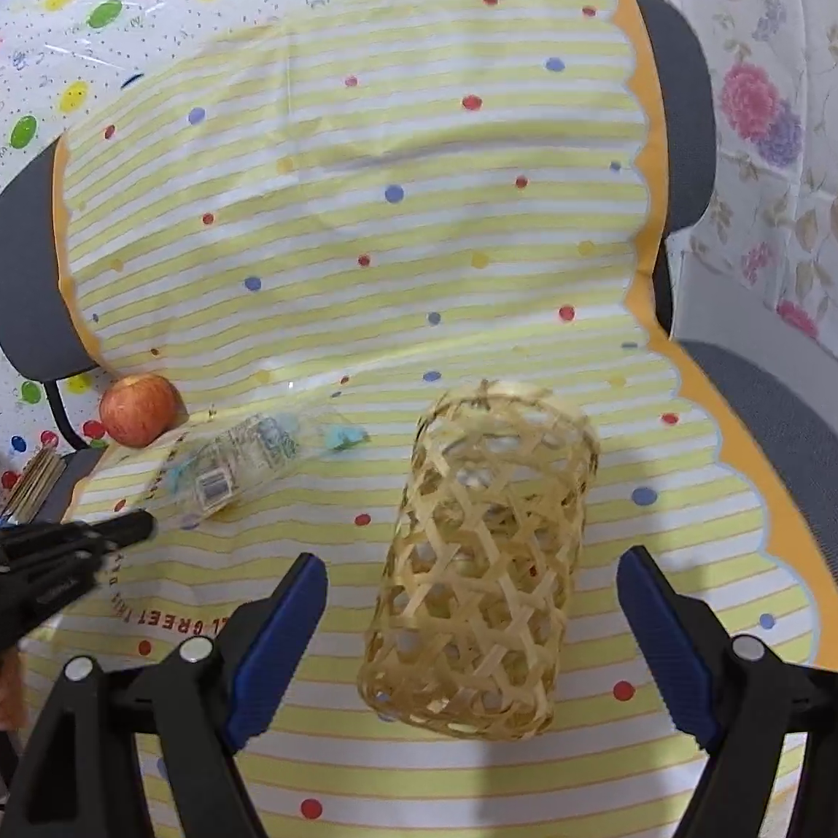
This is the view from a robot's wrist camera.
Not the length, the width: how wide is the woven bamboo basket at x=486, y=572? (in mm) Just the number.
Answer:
70
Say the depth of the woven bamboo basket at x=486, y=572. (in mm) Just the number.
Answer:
147
